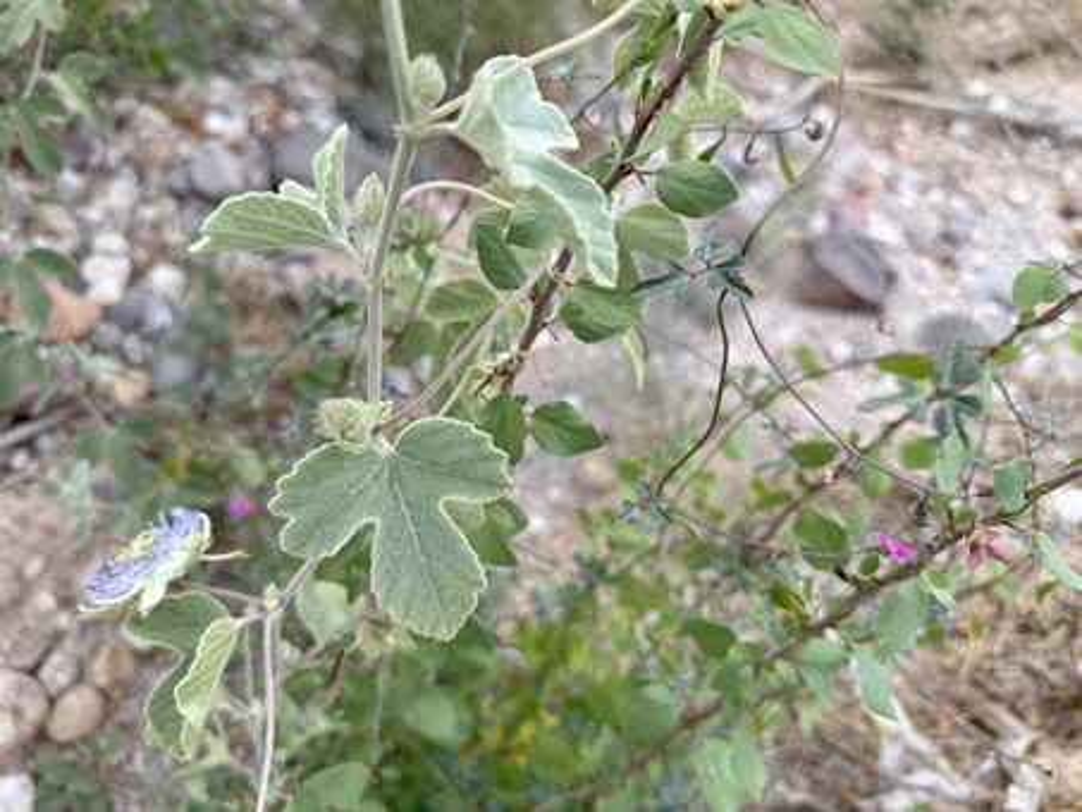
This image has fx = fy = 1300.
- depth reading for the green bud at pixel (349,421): 11.9 inches.
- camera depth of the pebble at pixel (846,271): 36.0 inches.
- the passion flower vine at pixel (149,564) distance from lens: 12.6 inches.
